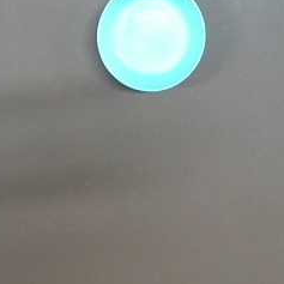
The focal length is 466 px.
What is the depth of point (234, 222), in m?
0.613
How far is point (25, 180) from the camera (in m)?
0.607
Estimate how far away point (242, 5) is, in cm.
53.9
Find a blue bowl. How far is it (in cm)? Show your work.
Pixel: (152, 35)
Edges: (96, 36), (205, 36)
Span in pixels = 205 - 96 = 109 px
Real span ≈ 12.6 cm
Depth = focal length * real span / span in pixels = 466 * 12.6 / 109 = 53.9 cm
